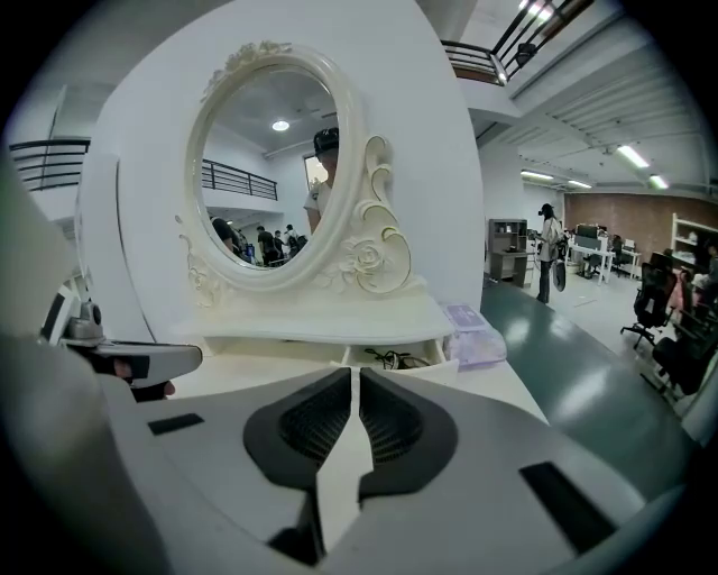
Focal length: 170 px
From the camera's point of view, is the surface at [357, 133] more than 0.1 meters away? Return a boolean.
=> True
Need the farther of the surface at [396, 344] and the surface at [215, 380] from the camera.
=> The surface at [215, 380], by depth.
How far off is the surface at [340, 145] from whoever took this picture? (Unit: m)
=> Roughly 0.266 meters.
In this image, is the surface at [415, 154] over 0.2 meters away from the camera? Return a boolean.
=> True
Now find how far the surface at [357, 133] is from the surface at [340, 145]. (Unit: m)
=> I'd say 0.039 meters.
In this photo, does the surface at [292, 259] lie less than 0.81 meters from the point the shot was taken from? Return a boolean.
=> True
Let me know the depth of the surface at [343, 226]. (Unit: m)
=> Somewhere near 0.313 meters.
